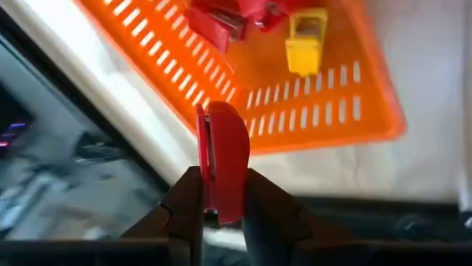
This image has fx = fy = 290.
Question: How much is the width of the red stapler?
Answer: 0.6 inches.

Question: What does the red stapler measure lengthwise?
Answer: 1.6 inches.

